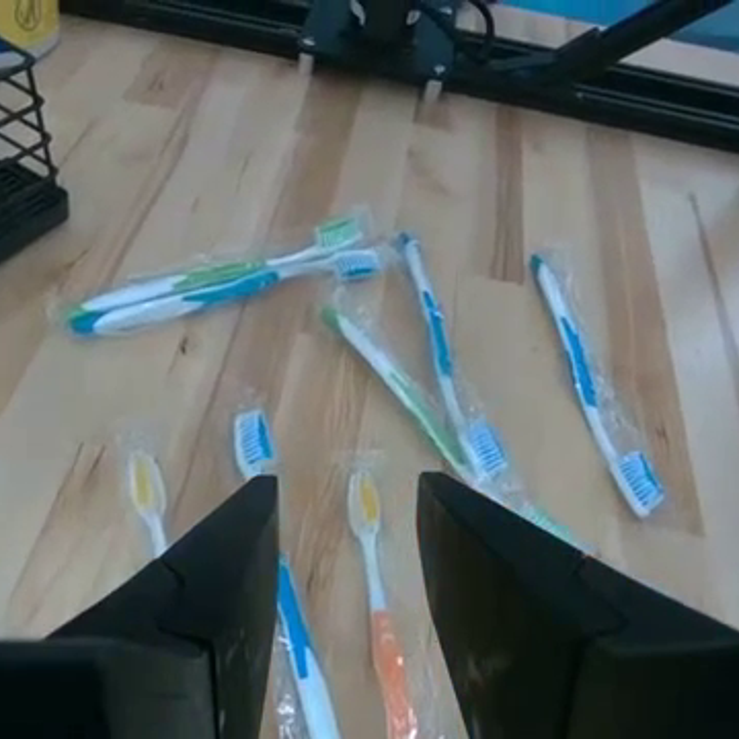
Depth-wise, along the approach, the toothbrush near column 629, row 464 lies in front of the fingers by 7.9 in.
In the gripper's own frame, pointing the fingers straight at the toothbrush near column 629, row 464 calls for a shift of 6.2 in right and 3.9 in down.
